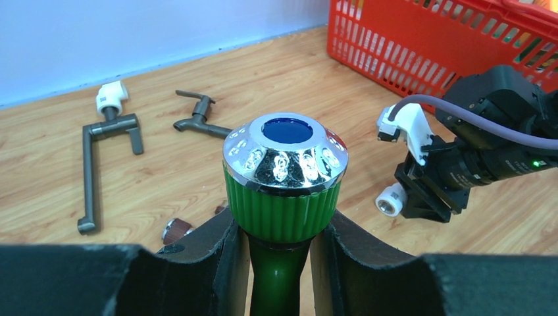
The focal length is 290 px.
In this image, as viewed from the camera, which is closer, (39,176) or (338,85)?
(39,176)

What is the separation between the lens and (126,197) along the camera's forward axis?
1.408 ft

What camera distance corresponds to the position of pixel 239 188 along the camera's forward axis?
82mm

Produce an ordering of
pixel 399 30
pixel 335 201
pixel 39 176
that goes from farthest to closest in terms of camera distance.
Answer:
pixel 399 30 > pixel 39 176 > pixel 335 201

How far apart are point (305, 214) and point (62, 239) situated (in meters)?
0.444

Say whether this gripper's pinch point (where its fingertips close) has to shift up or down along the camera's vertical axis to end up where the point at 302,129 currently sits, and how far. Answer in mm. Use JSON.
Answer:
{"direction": "up", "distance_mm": 27}

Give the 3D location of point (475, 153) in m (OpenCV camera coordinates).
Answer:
(0.208, -0.008, 0.306)

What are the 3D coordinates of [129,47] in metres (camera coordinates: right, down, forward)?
(-0.308, -0.226, 0.561)

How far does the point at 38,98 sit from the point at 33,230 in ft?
0.947

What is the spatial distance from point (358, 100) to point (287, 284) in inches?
20.93

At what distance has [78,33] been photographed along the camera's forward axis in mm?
500

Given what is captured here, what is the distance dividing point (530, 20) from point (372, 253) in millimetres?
465

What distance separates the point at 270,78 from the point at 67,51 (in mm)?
378

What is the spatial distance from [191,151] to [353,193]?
0.921 feet

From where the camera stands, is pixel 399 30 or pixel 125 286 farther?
pixel 399 30

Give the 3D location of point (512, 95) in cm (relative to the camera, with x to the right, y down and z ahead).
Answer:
(19.2, -5.5, 23.6)

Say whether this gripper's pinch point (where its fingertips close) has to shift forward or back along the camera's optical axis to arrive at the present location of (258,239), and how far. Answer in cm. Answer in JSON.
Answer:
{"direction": "back", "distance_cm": 5.3}

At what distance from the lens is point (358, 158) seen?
1.649ft

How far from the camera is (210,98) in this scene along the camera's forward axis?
523mm

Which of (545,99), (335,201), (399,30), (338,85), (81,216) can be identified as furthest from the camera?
(338,85)

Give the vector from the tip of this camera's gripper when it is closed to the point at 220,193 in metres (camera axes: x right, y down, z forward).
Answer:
(-0.099, 0.033, 0.296)

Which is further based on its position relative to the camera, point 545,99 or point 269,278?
point 545,99

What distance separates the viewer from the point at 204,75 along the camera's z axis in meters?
0.594

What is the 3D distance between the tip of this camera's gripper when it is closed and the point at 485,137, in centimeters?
22.7

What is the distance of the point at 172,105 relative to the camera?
0.539 m

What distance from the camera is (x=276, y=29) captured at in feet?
2.317

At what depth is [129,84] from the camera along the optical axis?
0.562 m
